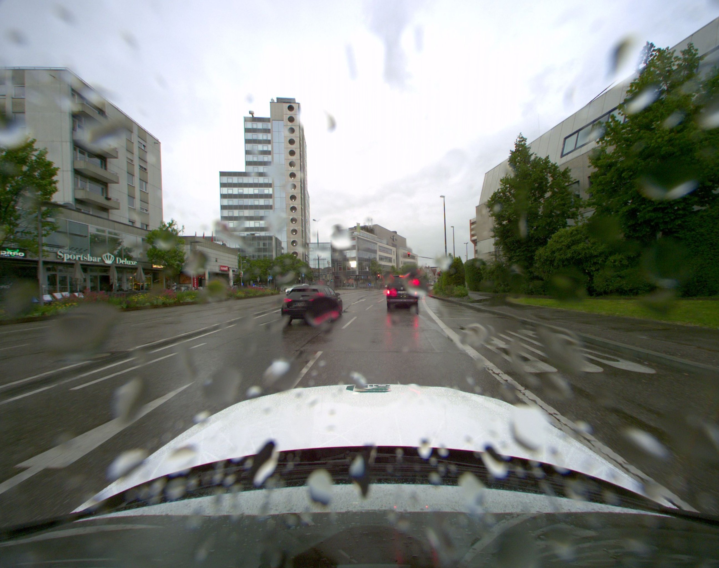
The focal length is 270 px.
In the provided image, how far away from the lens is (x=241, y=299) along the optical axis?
969 inches

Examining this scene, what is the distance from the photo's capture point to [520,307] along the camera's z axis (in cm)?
1318

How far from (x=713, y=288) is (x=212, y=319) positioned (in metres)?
21.2

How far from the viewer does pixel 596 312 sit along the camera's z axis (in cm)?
1058

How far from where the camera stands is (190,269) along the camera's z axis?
3582 centimetres

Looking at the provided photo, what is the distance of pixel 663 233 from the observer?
1359 cm

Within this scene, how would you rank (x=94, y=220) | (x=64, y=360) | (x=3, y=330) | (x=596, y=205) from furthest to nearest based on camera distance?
(x=94, y=220) > (x=596, y=205) > (x=3, y=330) > (x=64, y=360)

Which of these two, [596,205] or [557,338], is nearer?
[557,338]

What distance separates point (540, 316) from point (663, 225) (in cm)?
902

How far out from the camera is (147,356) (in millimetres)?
5710

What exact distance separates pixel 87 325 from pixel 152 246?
2198 cm

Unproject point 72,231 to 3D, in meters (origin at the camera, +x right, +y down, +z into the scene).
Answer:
(-24.91, -4.29, 22.94)

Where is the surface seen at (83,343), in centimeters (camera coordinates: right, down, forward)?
(-738, 157, 705)

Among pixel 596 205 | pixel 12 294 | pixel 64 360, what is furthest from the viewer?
pixel 12 294

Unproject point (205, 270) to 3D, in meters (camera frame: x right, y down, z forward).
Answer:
(-20.08, -1.50, 33.92)

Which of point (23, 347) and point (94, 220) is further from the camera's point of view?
point (94, 220)

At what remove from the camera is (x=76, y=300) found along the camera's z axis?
45.0 ft

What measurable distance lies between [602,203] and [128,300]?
28920mm

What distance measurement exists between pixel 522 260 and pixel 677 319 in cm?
1446

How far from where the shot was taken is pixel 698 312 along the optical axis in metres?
8.47

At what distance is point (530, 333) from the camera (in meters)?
7.68

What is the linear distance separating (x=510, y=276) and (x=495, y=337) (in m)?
20.4

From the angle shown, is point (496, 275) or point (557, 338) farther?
point (496, 275)
